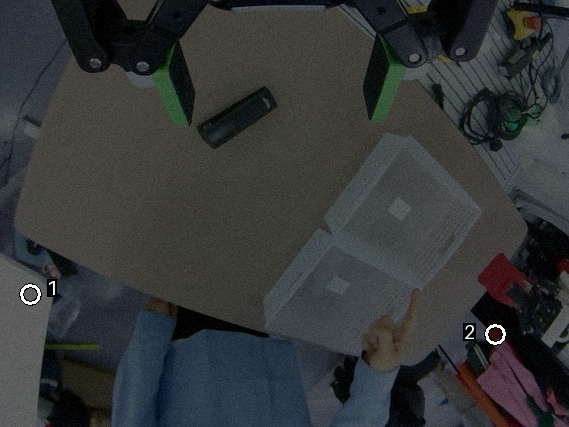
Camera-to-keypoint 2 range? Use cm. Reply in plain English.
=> Roughly 148.1 centimeters.
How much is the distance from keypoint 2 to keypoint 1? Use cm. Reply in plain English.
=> About 206.9 centimeters.
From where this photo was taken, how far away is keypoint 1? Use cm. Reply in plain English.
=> It's roughly 50.7 centimeters from the lens.
